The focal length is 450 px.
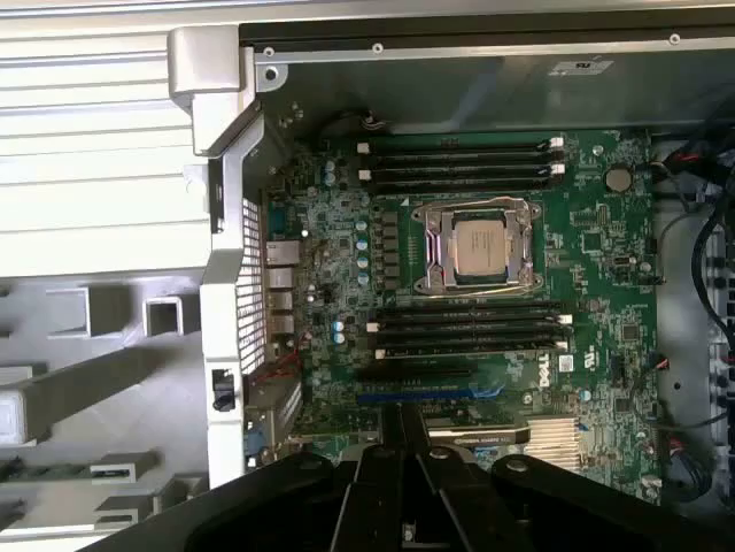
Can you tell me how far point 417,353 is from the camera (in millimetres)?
351

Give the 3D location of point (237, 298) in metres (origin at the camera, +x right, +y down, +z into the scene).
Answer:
(-0.060, 0.008, 0.209)

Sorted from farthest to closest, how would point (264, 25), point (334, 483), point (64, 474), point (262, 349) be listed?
point (64, 474) → point (262, 349) → point (264, 25) → point (334, 483)

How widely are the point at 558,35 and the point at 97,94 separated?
365 millimetres

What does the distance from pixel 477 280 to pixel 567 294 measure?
2.92 inches

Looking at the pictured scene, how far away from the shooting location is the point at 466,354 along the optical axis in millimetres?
360

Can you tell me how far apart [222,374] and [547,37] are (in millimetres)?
217

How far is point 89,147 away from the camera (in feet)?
1.247

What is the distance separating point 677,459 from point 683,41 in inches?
12.22

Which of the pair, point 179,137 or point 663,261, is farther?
point 179,137

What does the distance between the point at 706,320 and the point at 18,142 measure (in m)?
0.586

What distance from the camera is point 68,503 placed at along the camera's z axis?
0.372 metres

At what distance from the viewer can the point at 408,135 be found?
1.167 feet

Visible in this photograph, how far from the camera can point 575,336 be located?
14.07 inches

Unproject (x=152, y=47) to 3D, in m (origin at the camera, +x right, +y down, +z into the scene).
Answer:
(-0.181, -0.197, 0.378)

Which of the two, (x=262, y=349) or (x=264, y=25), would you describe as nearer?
(x=264, y=25)

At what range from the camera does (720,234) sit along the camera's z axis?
13.29 inches

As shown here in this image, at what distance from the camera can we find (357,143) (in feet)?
1.164

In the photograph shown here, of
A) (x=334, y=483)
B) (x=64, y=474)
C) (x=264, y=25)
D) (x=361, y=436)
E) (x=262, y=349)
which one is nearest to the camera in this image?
(x=334, y=483)

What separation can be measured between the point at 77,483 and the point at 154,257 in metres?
0.197

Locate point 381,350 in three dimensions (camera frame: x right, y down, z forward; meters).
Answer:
(0.011, 0.052, 0.343)

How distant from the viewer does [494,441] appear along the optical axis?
11.46 inches

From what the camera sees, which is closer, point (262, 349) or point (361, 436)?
point (361, 436)
